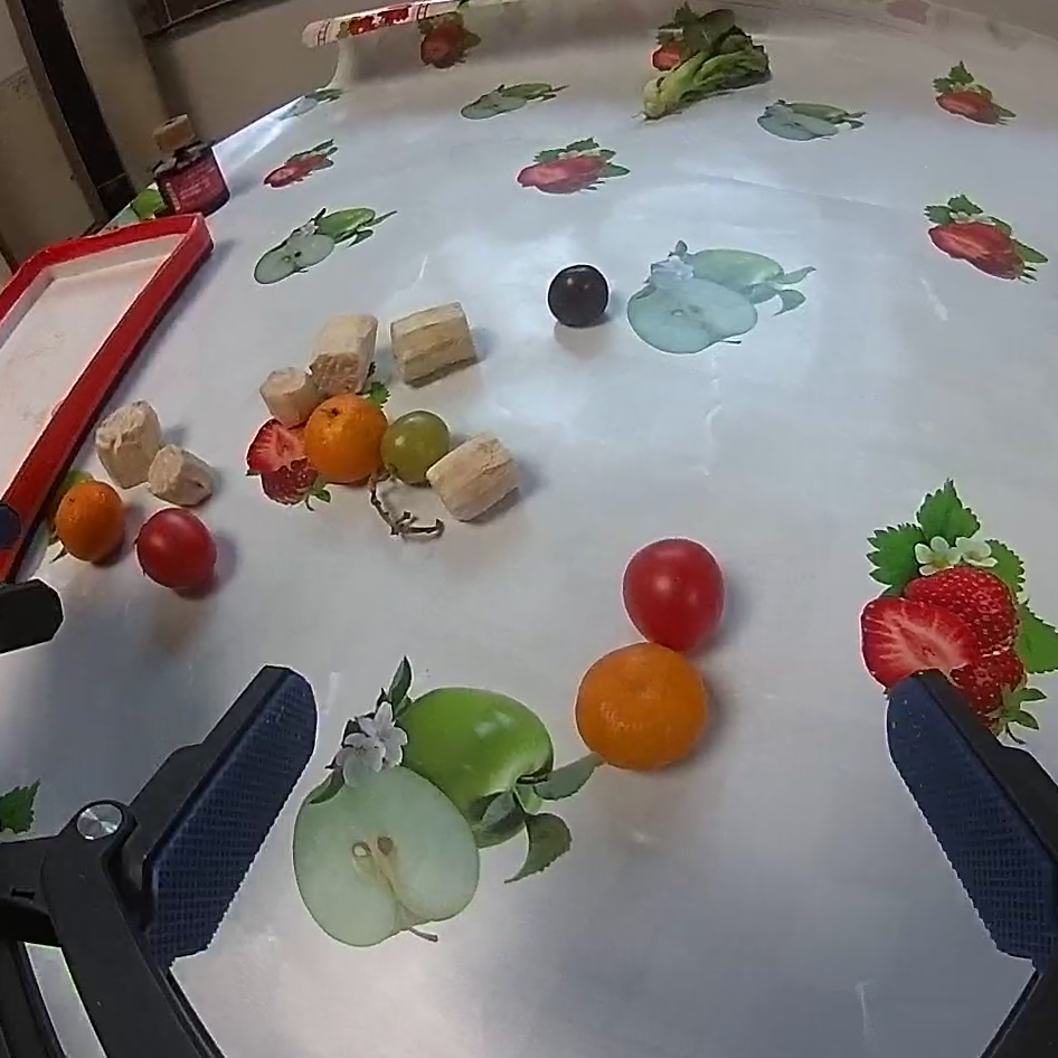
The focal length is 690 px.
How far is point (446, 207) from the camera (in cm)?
41.1
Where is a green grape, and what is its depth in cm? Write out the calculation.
Location: (415, 438)
Edges: (392, 472), (436, 415)
Apparent size = √((436 − 392)² + (472 − 415)²) = 72 px
True size ≈ 2.7 cm
Depth = focal length × true size / apparent size = 690 × 2.7 / 72 = 25.9 cm
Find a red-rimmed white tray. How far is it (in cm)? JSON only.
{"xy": [6, 414], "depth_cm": 33.4}
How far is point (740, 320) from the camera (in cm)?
30.4
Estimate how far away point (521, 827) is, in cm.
17.3
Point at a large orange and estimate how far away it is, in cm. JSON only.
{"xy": [86, 525], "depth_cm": 23.5}
